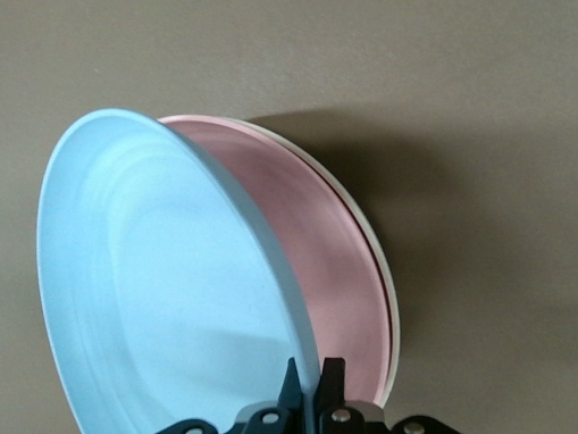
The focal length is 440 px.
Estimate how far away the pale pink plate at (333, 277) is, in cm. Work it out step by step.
True size ≈ 13.7 cm
Edge pixels: (230, 119), (396, 368)
Size in pixels = sqrt((396 - 230)^2 + (368 - 119)^2) = 299 px
Depth = focal length * true size / size in pixels = 440 * 13.7 / 299 = 20.2 cm
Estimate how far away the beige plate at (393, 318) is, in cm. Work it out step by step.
True size ≈ 13.8 cm
Edge pixels: (228, 118), (396, 368)
Size in pixels = sqrt((396 - 228)^2 + (368 - 118)^2) = 301 px
Depth = focal length * true size / size in pixels = 440 * 13.8 / 301 = 20.2 cm
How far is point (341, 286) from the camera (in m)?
0.197
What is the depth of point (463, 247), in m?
0.199
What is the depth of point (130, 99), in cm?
25.7
